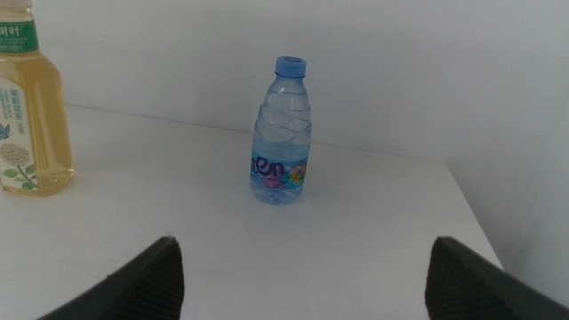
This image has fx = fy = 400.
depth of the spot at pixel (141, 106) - 66cm
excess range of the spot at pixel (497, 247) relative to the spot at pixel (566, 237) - 17cm
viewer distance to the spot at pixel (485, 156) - 63cm
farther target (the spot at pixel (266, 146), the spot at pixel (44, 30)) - The spot at pixel (44, 30)
